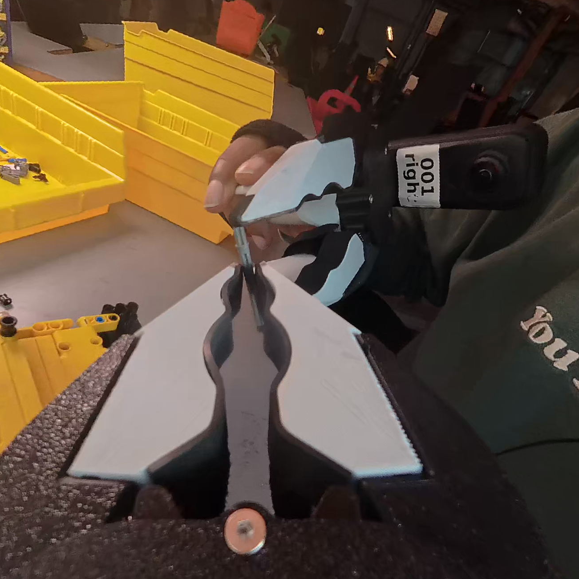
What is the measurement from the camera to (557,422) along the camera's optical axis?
0.642 feet

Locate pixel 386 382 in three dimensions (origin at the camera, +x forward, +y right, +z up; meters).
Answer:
(0.084, 0.022, -0.022)

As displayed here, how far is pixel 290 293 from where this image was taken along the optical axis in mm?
115

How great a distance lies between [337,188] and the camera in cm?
19.3

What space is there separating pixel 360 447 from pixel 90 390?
0.058 meters

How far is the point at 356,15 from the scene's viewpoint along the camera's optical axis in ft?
16.573

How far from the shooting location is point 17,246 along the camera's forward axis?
1.113 feet

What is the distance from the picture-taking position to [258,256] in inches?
19.10

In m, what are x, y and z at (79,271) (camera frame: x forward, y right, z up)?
(0.346, -0.213, 0.018)

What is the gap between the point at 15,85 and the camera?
0.432 m

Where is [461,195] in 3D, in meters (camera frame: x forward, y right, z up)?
(0.233, 0.104, 0.057)

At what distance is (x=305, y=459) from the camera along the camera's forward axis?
0.224 feet

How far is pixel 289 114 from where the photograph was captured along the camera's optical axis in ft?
3.566

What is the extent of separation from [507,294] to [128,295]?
12.68 inches

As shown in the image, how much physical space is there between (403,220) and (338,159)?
0.231 m

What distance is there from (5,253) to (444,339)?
0.405 meters

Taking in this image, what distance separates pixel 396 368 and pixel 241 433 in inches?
8.66

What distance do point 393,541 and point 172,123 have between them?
2.233 ft
